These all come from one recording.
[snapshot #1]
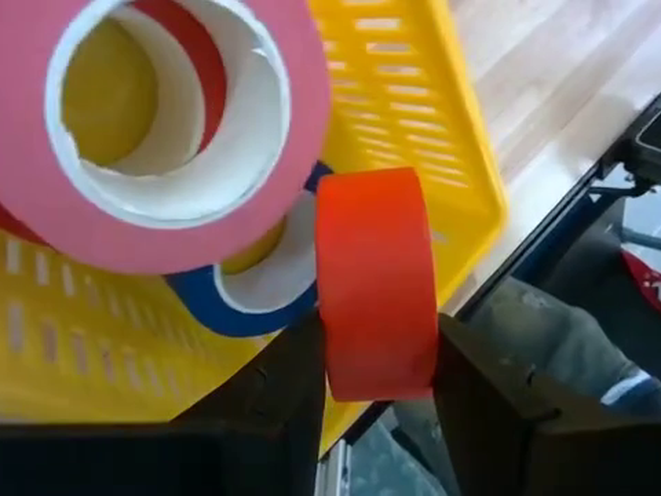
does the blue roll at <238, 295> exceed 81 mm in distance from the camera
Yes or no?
yes
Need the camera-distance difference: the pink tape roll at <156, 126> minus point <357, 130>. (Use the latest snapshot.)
around -40 mm
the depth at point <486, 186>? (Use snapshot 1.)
around 144 mm
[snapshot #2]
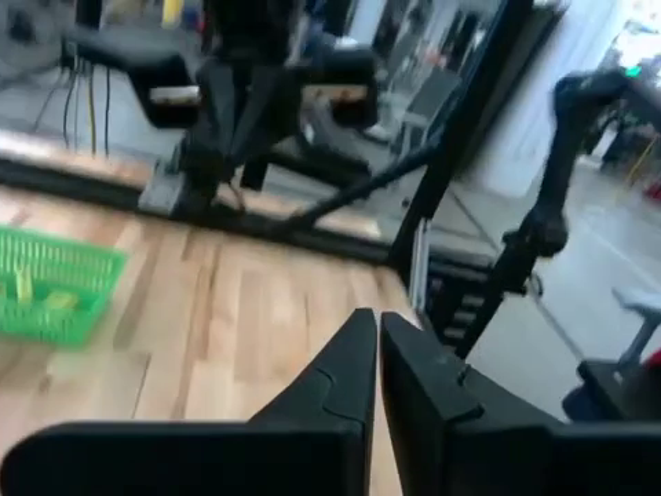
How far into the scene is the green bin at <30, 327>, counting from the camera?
around 438 mm
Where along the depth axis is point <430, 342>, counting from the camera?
around 85 mm
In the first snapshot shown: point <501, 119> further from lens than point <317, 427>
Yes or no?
yes
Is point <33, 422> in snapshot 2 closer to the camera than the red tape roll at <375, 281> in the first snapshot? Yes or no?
no
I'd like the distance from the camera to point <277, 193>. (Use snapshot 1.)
around 99 mm
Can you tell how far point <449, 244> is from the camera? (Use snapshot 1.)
around 151 mm
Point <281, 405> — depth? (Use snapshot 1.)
around 63 mm
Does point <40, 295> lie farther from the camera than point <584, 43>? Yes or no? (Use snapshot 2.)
no
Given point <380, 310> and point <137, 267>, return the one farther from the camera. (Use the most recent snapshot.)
point <380, 310>
